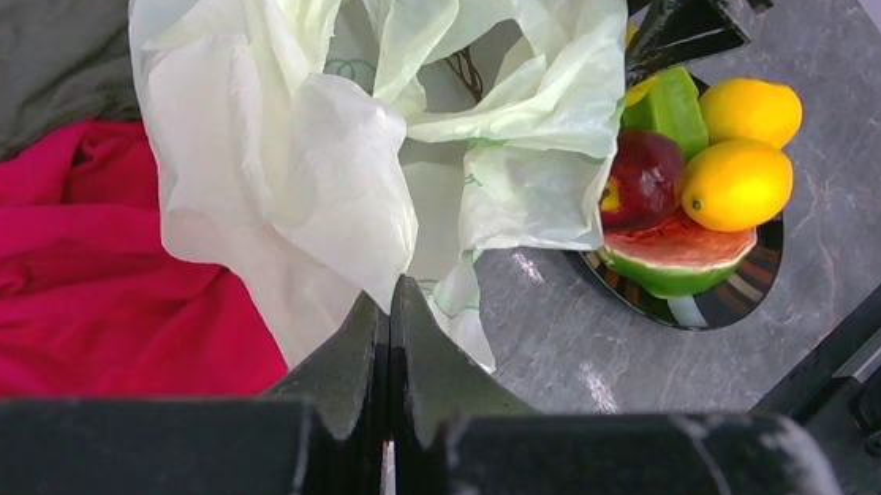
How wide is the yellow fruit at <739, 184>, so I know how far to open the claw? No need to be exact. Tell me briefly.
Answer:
It measures about 0.07 m.
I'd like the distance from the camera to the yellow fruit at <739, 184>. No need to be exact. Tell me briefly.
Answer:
I'd estimate 0.42 m.
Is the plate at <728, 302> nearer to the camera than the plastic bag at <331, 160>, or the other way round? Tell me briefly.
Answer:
The plastic bag is nearer the lens.
